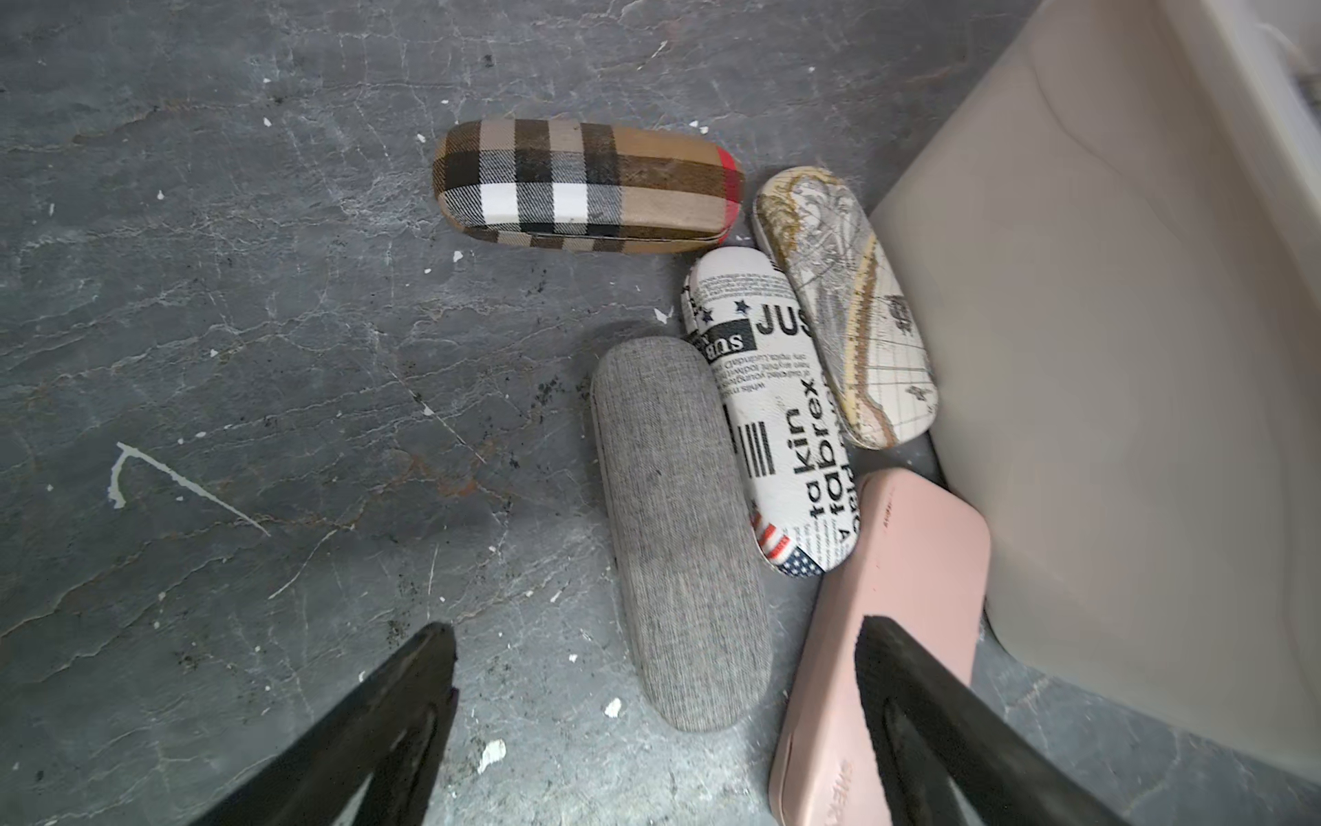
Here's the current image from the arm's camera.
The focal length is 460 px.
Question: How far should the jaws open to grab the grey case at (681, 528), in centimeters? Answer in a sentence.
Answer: For the grey case at (681, 528), the width is 6.0 centimeters.

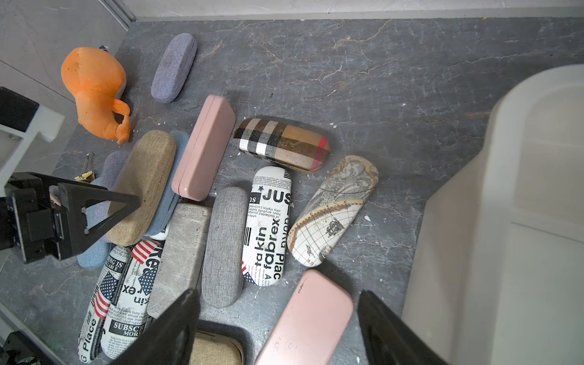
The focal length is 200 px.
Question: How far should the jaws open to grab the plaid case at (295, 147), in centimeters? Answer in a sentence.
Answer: For the plaid case at (295, 147), the width is 5.8 centimeters.

